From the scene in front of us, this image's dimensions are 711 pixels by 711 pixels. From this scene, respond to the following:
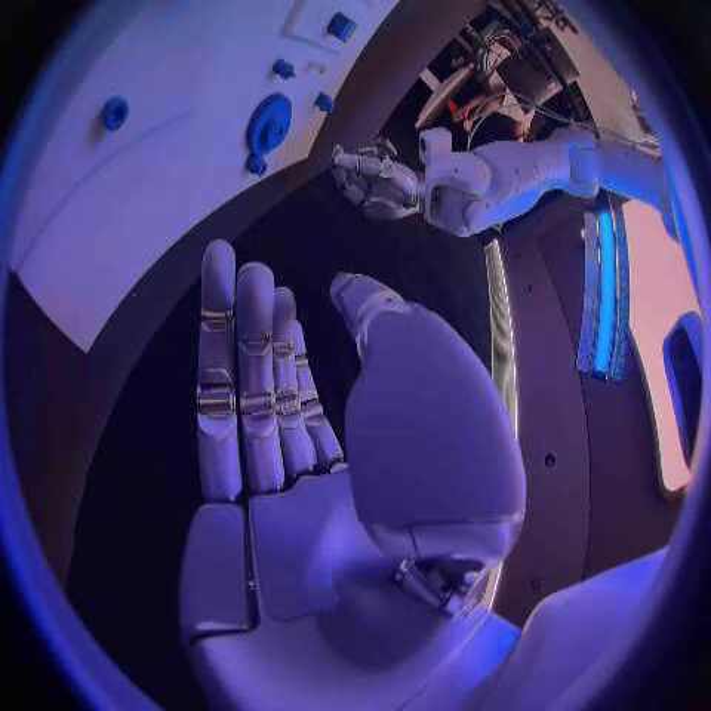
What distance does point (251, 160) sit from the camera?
0.547 feet

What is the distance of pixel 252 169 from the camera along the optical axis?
175 millimetres

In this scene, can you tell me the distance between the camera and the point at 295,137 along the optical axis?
0.697 ft

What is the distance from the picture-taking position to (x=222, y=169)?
0.472ft

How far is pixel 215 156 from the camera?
0.123 m
